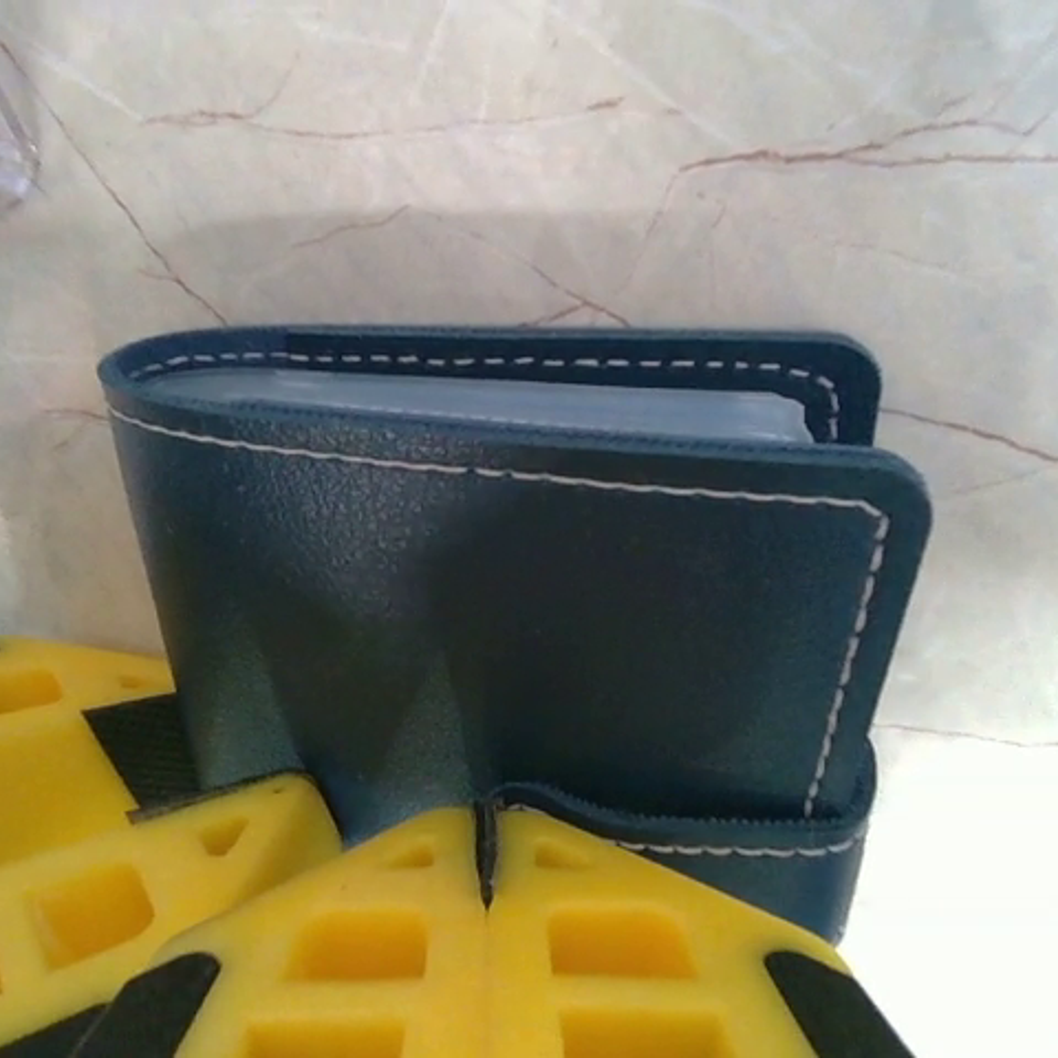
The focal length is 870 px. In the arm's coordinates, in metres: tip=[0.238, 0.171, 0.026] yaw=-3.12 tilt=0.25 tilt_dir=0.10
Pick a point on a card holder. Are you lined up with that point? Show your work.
Card holder: pixel (624, 633)
Spot straight below the gripper: (527, 732)
Offset right in the image ≈ 0.013 m
Offset up in the image ≈ 0.031 m
Image right, in the arm's axes = (cos(yaw), sin(yaw)) = (cos(-3.12), sin(-3.12)) = (-1.000, -0.022)
Image up, in the arm's axes = (-sin(yaw), cos(yaw)) = (0.022, -1.000)
Move = offset right * image right + offset up * image up = 0.013 * (-1.000, -0.022) + 0.031 * (0.022, -1.000) = (-0.012, -0.031) m
New position = tip + move = (0.238, 0.171) + (-0.012, -0.031) = (0.226, 0.140) m
Distance to move = sqrt((-0.012)^2 + (-0.031)^2) = 0.033 m
Lined up (within 0.02 m)? 0.033 >= 0.02, so no
